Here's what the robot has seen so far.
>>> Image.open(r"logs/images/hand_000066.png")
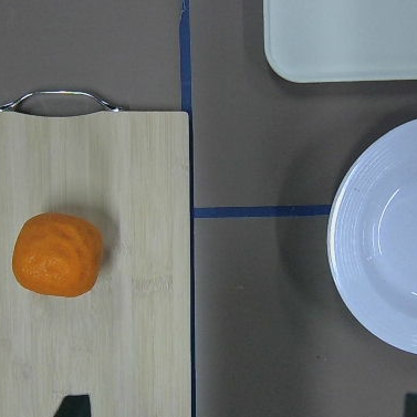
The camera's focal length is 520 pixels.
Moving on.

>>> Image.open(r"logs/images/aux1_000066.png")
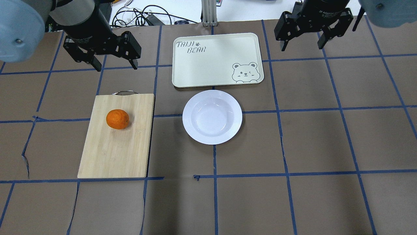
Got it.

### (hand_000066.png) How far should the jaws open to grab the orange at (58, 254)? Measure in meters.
0.074 meters.

